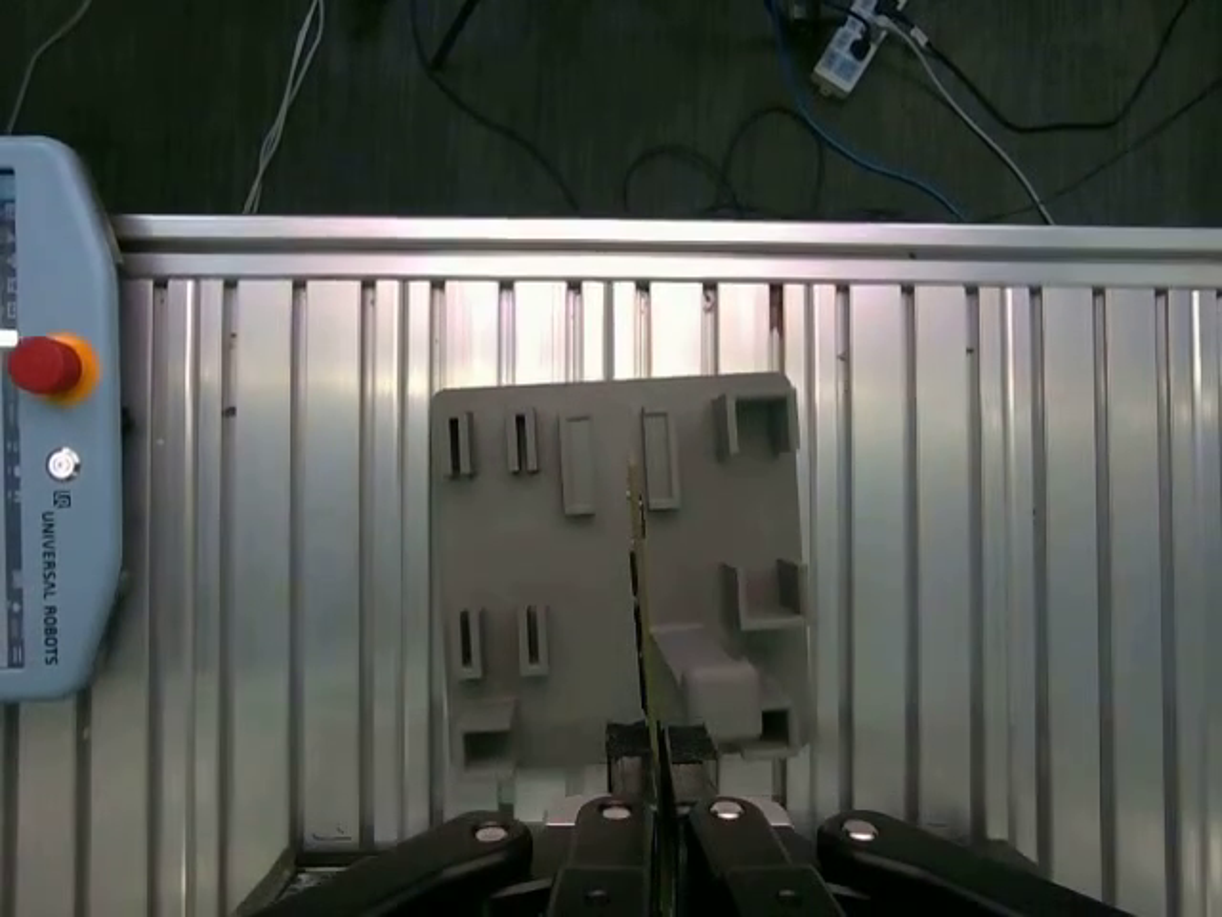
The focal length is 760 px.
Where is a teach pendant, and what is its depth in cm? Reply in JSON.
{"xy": [48, 423], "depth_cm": 38.9}
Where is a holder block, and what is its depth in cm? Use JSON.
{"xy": [556, 554], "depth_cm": 43.0}
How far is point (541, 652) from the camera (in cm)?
40.5
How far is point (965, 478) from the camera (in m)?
0.45
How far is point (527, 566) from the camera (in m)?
0.43
